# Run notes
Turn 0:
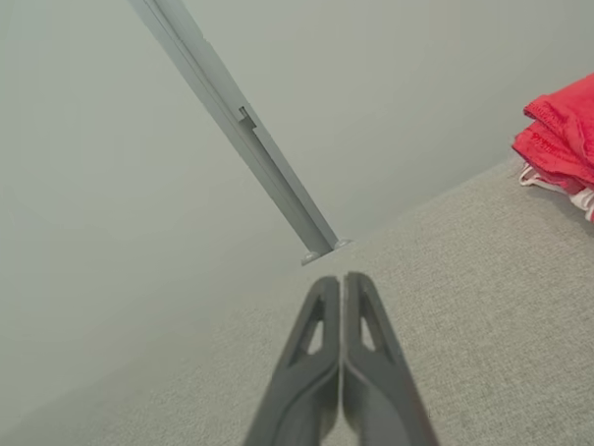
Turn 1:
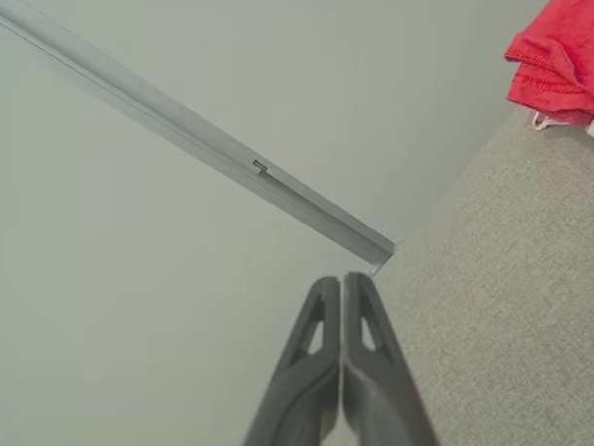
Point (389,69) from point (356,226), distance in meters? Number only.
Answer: 0.240
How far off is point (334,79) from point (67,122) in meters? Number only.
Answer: 0.386
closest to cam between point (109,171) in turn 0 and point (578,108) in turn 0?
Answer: point (578,108) in turn 0
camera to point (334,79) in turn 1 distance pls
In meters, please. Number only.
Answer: 0.674
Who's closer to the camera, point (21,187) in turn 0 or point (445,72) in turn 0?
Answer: point (445,72) in turn 0
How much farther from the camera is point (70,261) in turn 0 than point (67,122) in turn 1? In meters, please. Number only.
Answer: 0.144
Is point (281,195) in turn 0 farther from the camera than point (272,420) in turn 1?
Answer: yes
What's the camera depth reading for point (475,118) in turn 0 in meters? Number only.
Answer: 0.695
